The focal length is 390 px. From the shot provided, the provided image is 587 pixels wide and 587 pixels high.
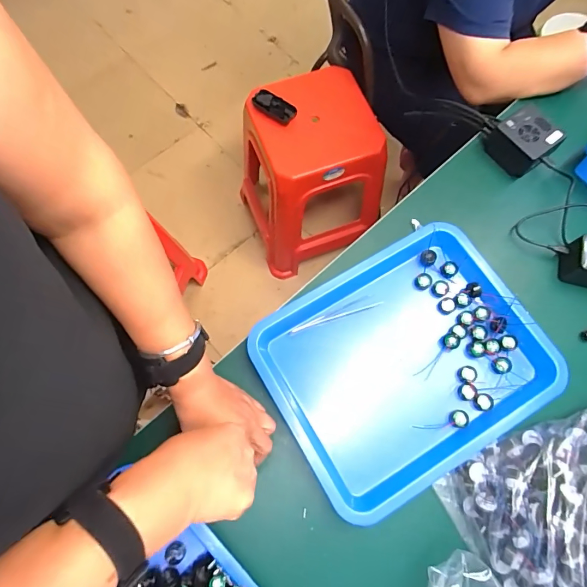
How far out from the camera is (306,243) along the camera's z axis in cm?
118.0

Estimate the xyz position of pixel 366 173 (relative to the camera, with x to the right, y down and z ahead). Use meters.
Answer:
(0.188, -0.306, 0.991)

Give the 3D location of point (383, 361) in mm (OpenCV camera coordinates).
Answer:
(124, 94, 531)

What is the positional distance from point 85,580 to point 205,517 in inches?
3.89

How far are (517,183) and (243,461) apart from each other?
0.564m

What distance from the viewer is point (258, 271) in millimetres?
1365

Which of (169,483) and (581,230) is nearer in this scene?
(169,483)

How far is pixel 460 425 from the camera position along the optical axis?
18.77 inches

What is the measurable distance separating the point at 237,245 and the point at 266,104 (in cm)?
53.2

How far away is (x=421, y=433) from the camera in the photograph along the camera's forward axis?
496mm

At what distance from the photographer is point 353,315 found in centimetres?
53.3

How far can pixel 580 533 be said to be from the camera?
370 millimetres

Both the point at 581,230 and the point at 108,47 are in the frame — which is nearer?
the point at 581,230

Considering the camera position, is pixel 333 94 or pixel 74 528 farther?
pixel 333 94

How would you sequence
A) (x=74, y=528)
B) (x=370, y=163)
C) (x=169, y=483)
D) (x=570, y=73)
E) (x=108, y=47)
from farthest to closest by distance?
(x=108, y=47) > (x=370, y=163) > (x=570, y=73) > (x=169, y=483) > (x=74, y=528)

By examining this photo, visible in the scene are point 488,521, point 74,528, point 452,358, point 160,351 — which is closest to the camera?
point 74,528

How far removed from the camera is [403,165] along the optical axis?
140.6cm

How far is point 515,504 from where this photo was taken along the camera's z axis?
0.401 m

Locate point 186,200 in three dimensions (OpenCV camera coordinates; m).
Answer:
(-0.415, -0.362, 1.509)

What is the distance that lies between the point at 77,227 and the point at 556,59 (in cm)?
71.0

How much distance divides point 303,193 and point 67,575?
2.786ft

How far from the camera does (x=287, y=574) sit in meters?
0.455

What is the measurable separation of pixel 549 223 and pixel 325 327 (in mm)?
350
